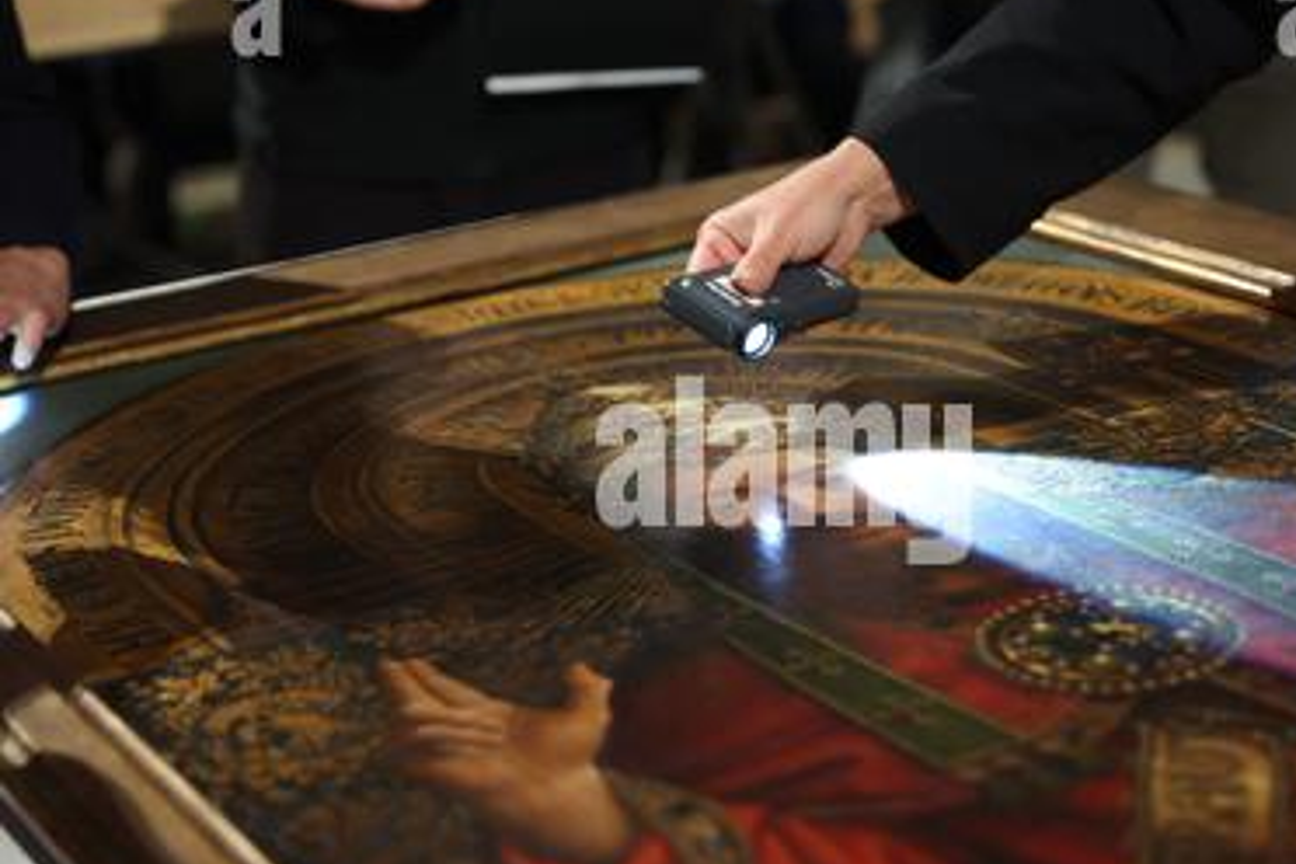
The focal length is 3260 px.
Question: Compute the depth of the black flashlight at pixel (761, 311) in camera coordinates.
Answer: 1.55 m.

Question: Which of these is closer to the viewer: pixel (482, 858) or pixel (970, 384)?
Answer: Pixel (482, 858).

Question: how far between the black flashlight at pixel (761, 311) and pixel (970, 388)
Answer: 0.14 m.

Question: How far is pixel (134, 506) from where the picture was taken?
Answer: 1.51 m.

Question: Please tell me the depth of pixel (970, 388) as seen from the camera.
Answer: 1.64 m.

